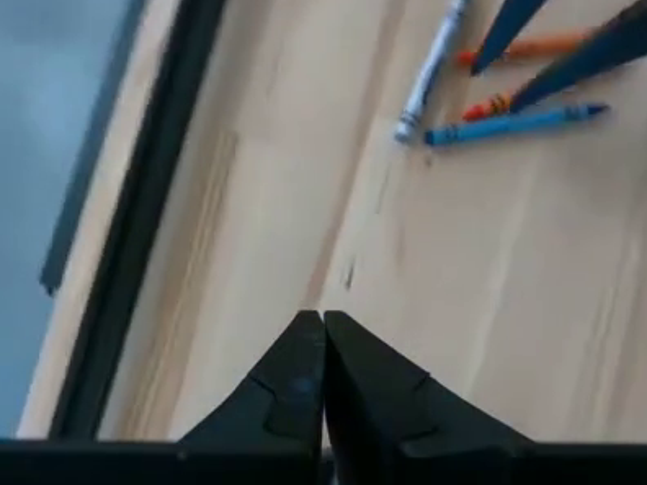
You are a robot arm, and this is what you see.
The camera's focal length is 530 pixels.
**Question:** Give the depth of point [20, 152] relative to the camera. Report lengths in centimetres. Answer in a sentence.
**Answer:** The distance from the camera to point [20, 152] is 116.6 cm.

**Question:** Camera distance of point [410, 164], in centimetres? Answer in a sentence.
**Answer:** The camera is separated from point [410, 164] by 28.5 cm.

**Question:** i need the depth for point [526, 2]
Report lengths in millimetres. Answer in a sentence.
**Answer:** Point [526, 2] lies at roughly 212 mm from the camera.

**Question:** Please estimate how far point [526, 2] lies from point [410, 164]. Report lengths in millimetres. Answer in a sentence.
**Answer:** The distance from point [526, 2] to point [410, 164] is 95 mm.

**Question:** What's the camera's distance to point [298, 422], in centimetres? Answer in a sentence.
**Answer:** The distance between the lens and point [298, 422] is 6.2 cm.

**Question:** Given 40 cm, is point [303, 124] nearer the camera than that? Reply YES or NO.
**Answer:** YES

